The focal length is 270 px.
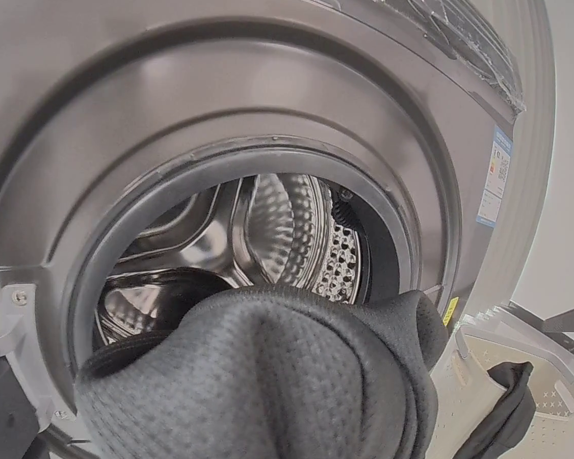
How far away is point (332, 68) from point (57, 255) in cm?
20.6

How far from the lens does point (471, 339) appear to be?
0.58 meters

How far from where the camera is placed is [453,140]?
9.01 inches

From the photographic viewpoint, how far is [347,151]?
192mm

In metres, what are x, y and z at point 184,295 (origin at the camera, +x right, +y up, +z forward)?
(-0.186, -0.117, 0.448)

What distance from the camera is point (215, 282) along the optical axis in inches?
18.43

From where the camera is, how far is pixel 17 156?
0.317 ft

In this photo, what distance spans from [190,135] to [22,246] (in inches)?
4.67

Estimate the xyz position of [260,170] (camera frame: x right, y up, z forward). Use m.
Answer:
(-0.015, 0.036, 0.162)

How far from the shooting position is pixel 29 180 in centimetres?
10.3

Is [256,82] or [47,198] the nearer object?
[47,198]

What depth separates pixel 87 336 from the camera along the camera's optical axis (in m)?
0.13

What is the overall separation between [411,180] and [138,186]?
0.21 metres

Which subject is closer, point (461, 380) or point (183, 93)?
point (183, 93)

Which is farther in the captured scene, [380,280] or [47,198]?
[380,280]

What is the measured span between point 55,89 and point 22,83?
2.0cm

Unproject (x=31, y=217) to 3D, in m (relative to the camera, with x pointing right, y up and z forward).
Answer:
(-0.139, 0.015, 0.107)

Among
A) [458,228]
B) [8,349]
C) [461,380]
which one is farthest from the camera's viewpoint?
[461,380]

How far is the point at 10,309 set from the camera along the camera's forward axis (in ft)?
0.34

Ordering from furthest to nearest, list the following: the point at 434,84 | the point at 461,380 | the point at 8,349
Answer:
1. the point at 461,380
2. the point at 434,84
3. the point at 8,349

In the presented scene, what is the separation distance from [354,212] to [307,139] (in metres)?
0.11

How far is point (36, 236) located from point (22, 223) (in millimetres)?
11

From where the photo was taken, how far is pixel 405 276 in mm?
253
